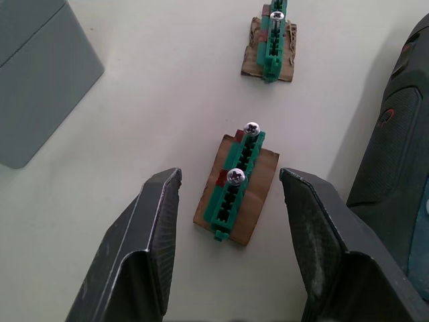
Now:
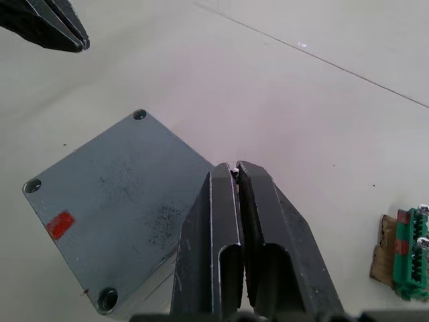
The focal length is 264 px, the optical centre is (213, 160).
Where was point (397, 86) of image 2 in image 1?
out of view
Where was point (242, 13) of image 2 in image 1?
out of view
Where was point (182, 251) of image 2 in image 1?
on the gripper
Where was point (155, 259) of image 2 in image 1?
out of view
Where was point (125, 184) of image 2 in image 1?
out of view
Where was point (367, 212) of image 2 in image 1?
[234, 17]
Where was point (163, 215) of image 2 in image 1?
out of view
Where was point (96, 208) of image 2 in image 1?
out of view
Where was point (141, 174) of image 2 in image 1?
out of view
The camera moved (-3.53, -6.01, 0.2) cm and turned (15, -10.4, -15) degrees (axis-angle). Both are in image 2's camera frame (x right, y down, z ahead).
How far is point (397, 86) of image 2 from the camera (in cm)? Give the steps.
Same point in image 1: out of view, so can't triangulate
Depth by eye ≈ 20.9 cm
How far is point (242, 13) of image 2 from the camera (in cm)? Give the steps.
Same point in image 1: out of view, so can't triangulate
Depth by eye ≈ 30.8 cm
